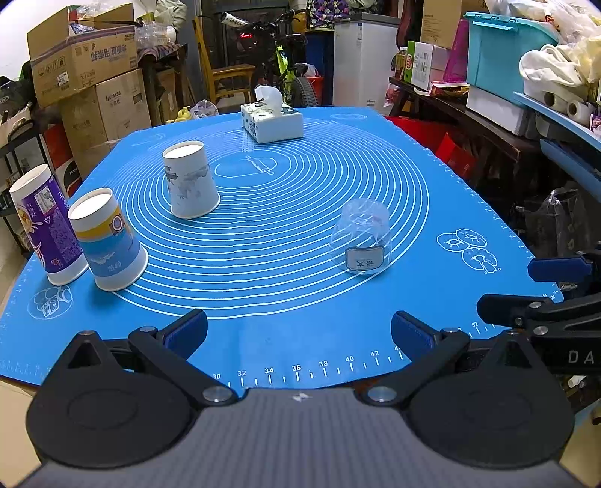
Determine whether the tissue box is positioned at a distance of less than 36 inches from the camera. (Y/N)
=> Y
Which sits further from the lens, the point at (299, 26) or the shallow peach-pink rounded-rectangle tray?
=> not in view
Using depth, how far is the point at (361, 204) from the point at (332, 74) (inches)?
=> about 84.1 inches
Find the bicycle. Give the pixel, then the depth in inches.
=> (286, 48), 39.8 inches
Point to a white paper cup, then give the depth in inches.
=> (190, 184), 11.9 inches
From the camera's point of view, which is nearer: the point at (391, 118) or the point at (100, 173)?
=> the point at (100, 173)
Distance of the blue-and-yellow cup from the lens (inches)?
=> about 8.5 inches
